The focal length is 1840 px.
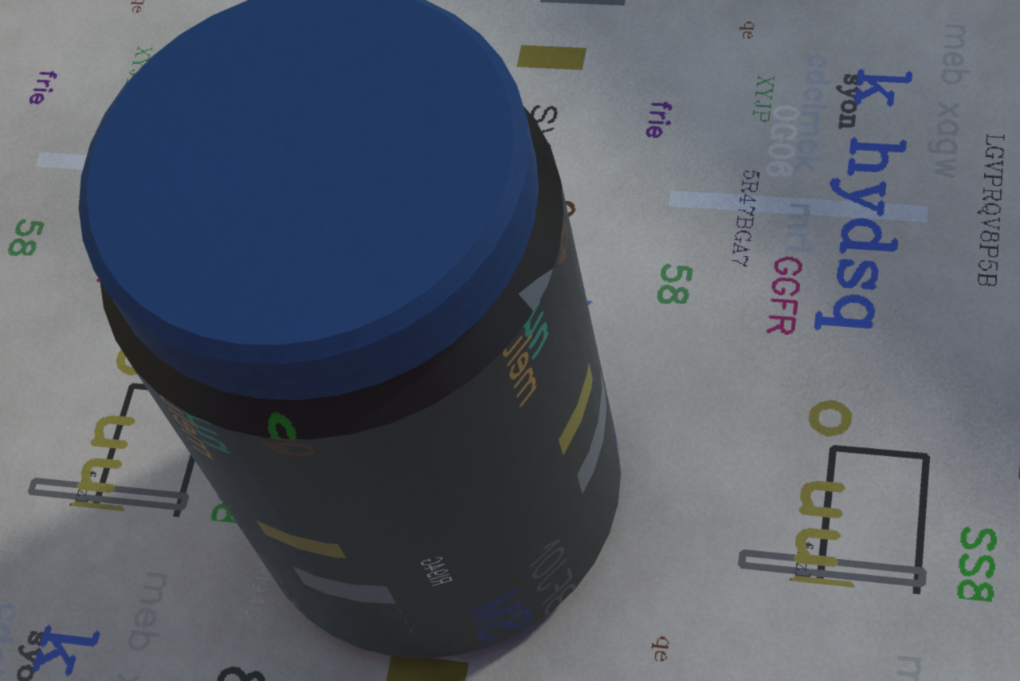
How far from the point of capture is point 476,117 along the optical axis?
0.278m

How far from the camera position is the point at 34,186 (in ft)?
1.442

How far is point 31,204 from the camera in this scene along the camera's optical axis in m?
0.437

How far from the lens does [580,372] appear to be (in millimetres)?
317

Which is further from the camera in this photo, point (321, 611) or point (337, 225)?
point (321, 611)

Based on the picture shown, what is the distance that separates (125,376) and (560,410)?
0.135m

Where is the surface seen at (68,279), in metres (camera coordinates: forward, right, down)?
(0.424, -0.102, -0.014)

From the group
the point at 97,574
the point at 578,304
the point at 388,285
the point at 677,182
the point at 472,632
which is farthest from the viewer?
the point at 677,182

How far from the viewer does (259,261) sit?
27.0cm

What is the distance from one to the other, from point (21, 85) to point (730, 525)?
0.212m

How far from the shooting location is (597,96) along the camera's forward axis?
0.428 meters

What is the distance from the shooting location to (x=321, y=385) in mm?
269

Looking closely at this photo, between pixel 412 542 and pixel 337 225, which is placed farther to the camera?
pixel 412 542

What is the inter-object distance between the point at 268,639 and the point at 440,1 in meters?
0.166

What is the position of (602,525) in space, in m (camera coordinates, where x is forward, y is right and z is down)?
(0.359, 0.018, 0.036)

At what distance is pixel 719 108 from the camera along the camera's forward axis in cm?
42.1

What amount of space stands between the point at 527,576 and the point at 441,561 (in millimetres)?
26

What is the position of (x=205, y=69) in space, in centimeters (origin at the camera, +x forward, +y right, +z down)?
(29.0, -4.8, -4.3)

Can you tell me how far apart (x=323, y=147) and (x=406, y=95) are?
0.049 ft

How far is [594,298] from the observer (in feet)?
1.315

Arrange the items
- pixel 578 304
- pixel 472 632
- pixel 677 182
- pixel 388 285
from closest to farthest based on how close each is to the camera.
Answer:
pixel 388 285 → pixel 578 304 → pixel 472 632 → pixel 677 182

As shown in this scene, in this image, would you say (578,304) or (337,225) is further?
(578,304)

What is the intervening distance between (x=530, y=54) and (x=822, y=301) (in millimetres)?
97
